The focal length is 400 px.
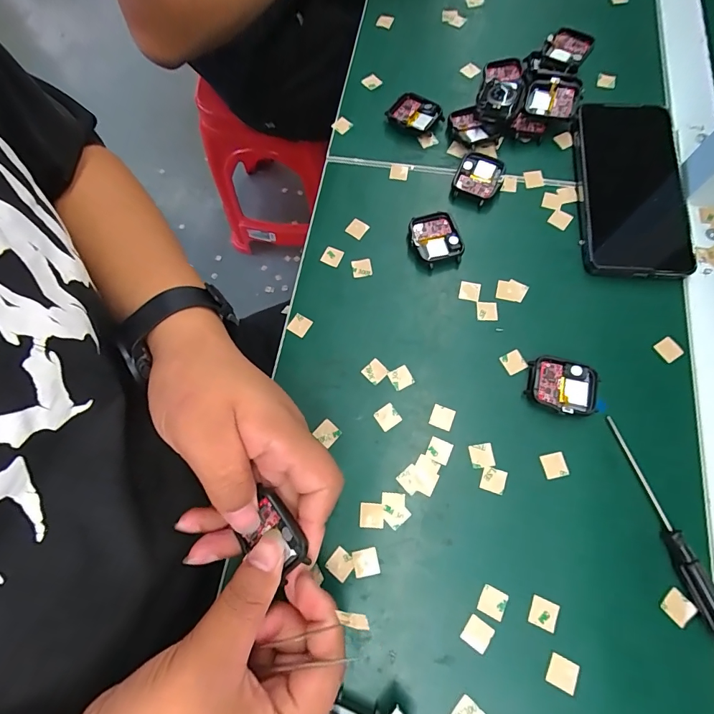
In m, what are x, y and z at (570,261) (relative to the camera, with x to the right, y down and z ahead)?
(0.171, -0.076, 0.317)

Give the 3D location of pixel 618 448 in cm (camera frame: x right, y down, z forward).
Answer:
(17.7, 6.1, 26.9)

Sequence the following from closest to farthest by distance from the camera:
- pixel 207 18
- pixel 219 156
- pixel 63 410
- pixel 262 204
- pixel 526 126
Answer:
pixel 63 410, pixel 526 126, pixel 207 18, pixel 219 156, pixel 262 204

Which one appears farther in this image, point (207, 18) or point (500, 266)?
point (207, 18)

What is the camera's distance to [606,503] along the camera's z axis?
0.854ft

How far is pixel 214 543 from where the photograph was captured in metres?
0.222

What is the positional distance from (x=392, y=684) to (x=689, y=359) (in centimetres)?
29.4

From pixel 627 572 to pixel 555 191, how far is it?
290 millimetres

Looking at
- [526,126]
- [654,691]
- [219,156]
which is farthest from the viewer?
[219,156]

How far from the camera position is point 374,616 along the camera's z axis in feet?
0.811

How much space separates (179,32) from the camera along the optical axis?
46.1 centimetres

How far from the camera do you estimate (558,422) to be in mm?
277

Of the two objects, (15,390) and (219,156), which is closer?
(15,390)

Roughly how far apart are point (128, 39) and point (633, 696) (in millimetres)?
2850

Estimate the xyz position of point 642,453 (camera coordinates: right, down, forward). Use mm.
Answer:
(190, 65, 266)

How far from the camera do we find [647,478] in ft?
0.855

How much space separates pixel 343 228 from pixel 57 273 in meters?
0.205

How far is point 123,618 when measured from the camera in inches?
8.83

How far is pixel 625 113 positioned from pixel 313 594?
17.50 inches

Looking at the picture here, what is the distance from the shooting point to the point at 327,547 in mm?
261

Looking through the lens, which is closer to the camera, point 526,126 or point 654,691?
point 654,691

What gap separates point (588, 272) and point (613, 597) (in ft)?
0.740

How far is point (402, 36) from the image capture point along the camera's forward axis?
50.3 cm
